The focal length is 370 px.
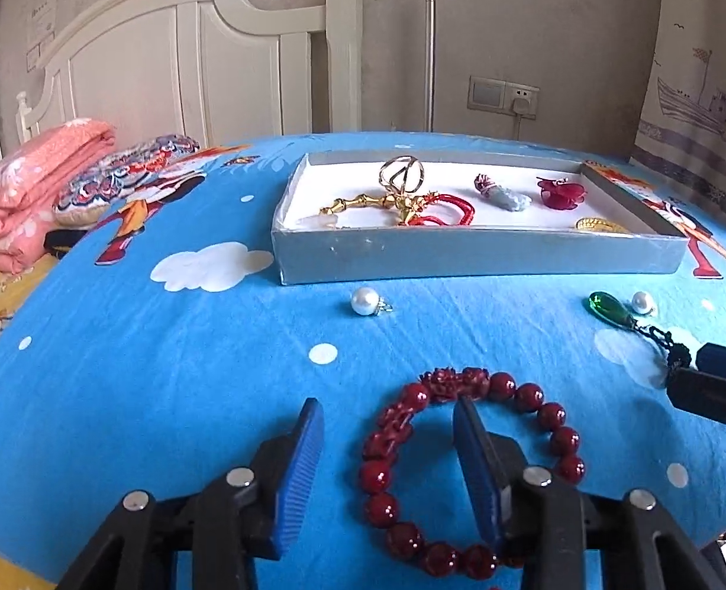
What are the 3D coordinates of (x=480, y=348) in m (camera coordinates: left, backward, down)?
(-0.052, -0.156, 0.024)

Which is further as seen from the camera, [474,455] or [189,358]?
[189,358]

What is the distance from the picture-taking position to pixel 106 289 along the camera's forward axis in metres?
0.210

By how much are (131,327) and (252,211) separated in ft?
0.485

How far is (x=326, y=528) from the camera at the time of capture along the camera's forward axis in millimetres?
95

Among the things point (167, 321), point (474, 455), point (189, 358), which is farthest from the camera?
point (167, 321)

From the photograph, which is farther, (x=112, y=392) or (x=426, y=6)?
(x=426, y=6)

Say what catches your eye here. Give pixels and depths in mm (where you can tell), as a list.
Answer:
- white headboard (202, 47): 748 mm
- grey tray (479, 255): 192 mm
- dark red bead bracelet (565, 441)

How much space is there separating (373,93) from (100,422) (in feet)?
2.934

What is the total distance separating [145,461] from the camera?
4.39 inches

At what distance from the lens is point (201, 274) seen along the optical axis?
0.704 ft

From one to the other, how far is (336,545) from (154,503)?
55 millimetres

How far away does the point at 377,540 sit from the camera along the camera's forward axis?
9.1cm

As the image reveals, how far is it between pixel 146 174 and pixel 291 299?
582mm

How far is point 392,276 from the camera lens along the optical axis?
0.199 metres

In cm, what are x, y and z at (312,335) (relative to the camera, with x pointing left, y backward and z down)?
(2.3, -16.6, 1.9)

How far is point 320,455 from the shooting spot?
0.115m

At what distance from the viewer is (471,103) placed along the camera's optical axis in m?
0.778
